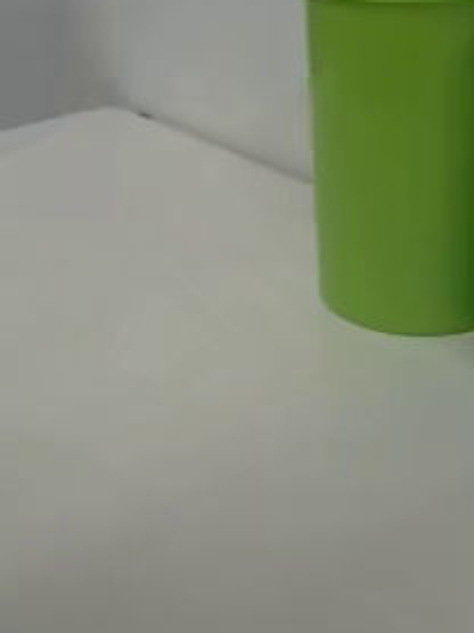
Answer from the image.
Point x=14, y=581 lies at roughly 43.1 cm from the camera.
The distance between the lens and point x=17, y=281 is 72.1 cm.
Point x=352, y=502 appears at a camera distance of 46.2 cm.
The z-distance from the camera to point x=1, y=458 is 51.8 cm.
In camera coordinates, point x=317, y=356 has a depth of 59.0 cm.
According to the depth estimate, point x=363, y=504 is 45.9 cm from the camera.
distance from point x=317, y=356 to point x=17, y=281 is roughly 26.8 cm
